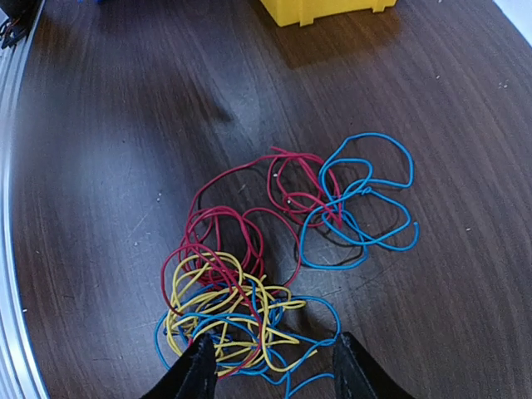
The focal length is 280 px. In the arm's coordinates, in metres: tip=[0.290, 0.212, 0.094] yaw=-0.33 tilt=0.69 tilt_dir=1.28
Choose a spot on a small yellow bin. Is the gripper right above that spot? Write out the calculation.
Small yellow bin: at (287, 12)
Spot straight below the gripper: (278, 316)
Error right in the image ~ 0.015 m
Error up in the image ~ 0.260 m
Image right, in the arm's axes = (cos(yaw), sin(yaw)) = (cos(-0.33), sin(-0.33)) = (0.946, -0.324)
Image up, in the arm's axes = (-sin(yaw), cos(yaw)) = (0.324, 0.946)
Move = error right * image right + error up * image up = 0.015 * (0.946, -0.324) + 0.260 * (0.324, 0.946) = (0.098, 0.241) m
Target = tip + move = (0.290, 0.212) + (0.098, 0.241) = (0.388, 0.453) m
Distance to move = sqrt(0.098**2 + 0.241**2) = 0.260 m
Lined up (within 0.02 m)? 0.260 >= 0.02, so no
